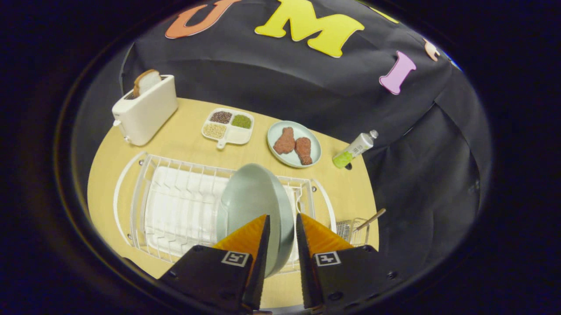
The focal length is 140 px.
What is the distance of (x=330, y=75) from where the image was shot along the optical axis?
1.499 ft

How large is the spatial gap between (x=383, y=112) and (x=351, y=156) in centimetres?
44.7

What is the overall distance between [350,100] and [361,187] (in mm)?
465

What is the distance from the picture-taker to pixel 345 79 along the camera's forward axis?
46.6 cm

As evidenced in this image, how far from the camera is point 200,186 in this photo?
0.982 feet

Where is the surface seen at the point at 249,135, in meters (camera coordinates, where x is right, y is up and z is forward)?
(-0.114, 0.096, 0.442)

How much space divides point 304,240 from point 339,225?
1.019ft

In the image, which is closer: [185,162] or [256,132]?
[185,162]

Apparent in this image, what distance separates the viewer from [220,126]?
0.417m

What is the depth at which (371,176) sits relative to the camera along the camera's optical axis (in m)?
0.927

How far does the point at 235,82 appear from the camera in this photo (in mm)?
466

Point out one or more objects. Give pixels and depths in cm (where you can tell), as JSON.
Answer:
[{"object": "pale green plate", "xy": [252, 201]}, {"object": "white dish rack", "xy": [175, 205], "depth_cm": 24.3}, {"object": "table", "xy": [193, 146], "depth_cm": 35.4}, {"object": "basket", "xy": [354, 231]}, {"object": "bottle", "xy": [356, 148], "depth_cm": 44.0}, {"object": "toaster", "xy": [144, 111]}]

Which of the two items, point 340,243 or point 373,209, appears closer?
point 340,243

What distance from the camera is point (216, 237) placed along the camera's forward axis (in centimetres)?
23.1

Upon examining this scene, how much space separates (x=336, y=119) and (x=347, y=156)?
11.91 inches

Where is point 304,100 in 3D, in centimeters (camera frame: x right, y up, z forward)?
(9.1, 31.4, 57.5)

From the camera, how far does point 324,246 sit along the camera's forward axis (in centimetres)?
8.2
